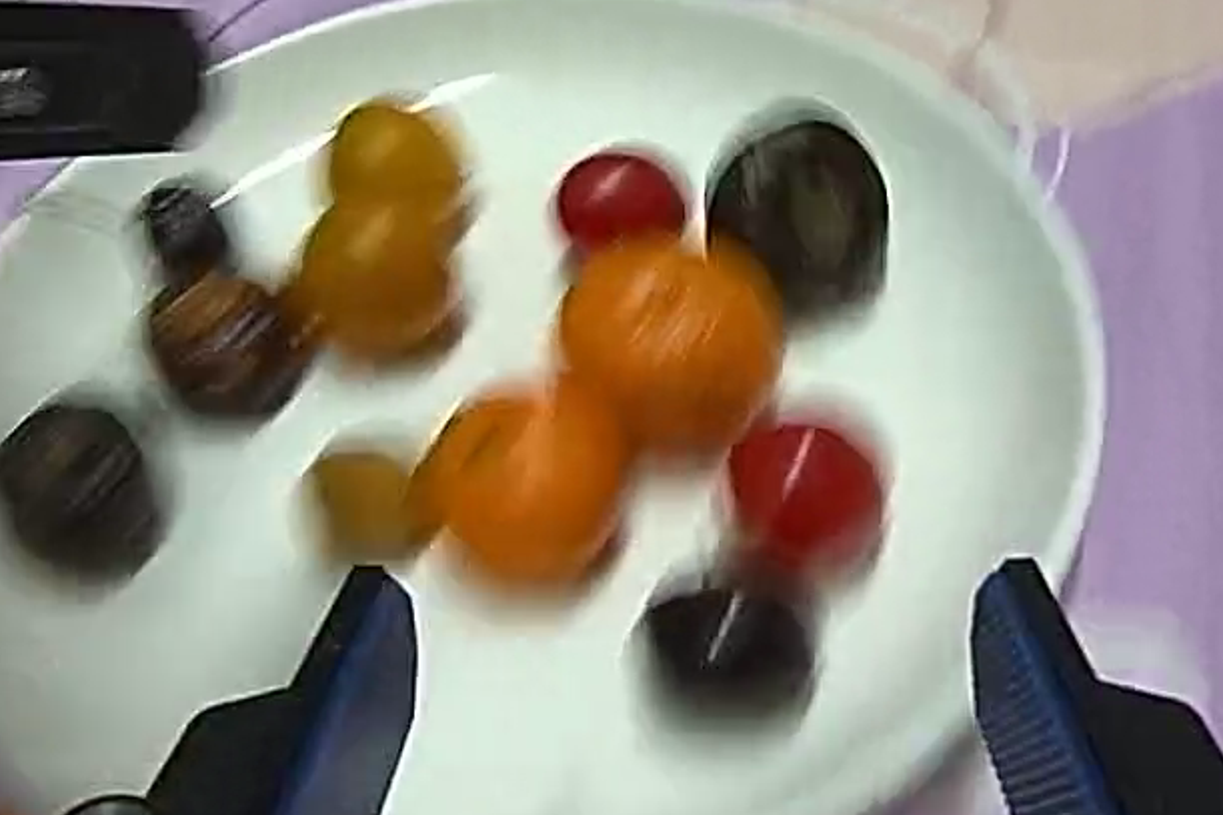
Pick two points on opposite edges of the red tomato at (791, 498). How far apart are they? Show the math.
Real size: about 2.7 cm
Edge pixels: (729, 498), (883, 498)
Size in the image = 883 - 729 = 154 px
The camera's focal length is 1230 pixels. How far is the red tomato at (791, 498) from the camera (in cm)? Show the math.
Depth = focal length * real size / size in the image = 1230 * 2.7 / 154 = 21.6 cm
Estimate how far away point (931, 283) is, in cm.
26.8
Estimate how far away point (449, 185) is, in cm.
28.3
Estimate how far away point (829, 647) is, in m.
0.214
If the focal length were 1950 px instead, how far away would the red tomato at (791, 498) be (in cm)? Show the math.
Depth = focal length * real size / size in the image = 1950 * 2.7 / 154 = 34.2 cm
